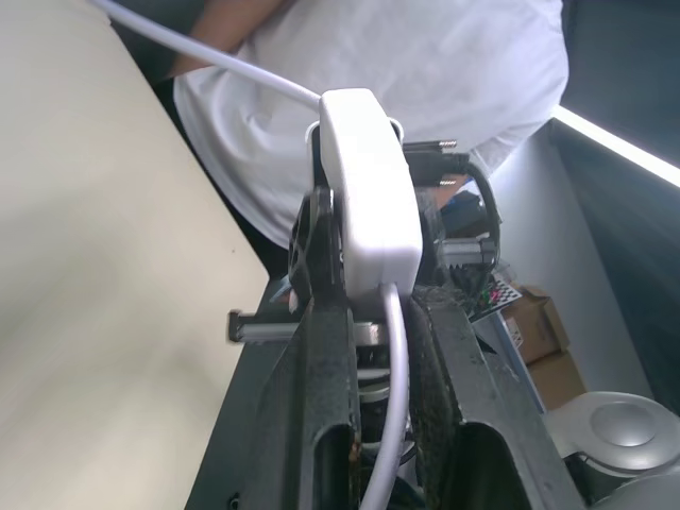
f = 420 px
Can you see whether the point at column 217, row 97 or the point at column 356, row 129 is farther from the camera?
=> the point at column 217, row 97
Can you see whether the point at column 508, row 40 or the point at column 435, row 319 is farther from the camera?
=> the point at column 508, row 40
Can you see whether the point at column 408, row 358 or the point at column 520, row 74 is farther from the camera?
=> the point at column 520, row 74
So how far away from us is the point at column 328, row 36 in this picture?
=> around 54.9 centimetres
